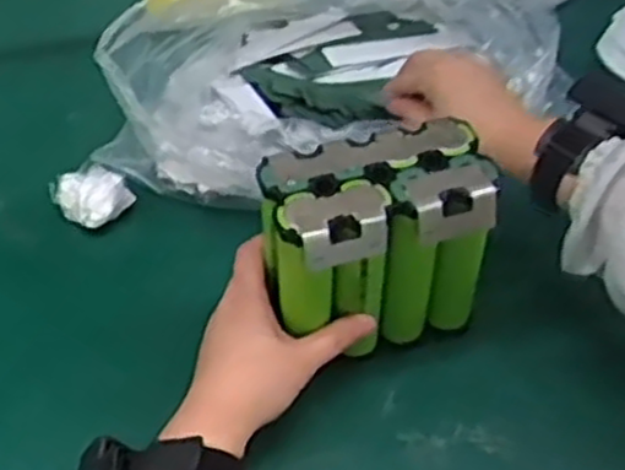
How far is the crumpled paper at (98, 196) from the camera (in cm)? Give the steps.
Edge pixels: (62, 214), (124, 176)
True size ≈ 5.5 cm
Size in the image = sqrt((124 - 62)^2 + (214 - 176)^2) = 73 px
Focal length ≈ 930 px
Distance from the camera = focal length * true size / size in the image = 930 * 5.5 / 73 = 70.1 cm
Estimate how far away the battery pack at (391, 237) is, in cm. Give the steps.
Edge pixels: (261, 223), (496, 223)
True size ≈ 15.1 cm
Size in the image = 496 - 261 = 235 px
Distance from the camera = focal length * true size / size in the image = 930 * 15.1 / 235 = 59.8 cm
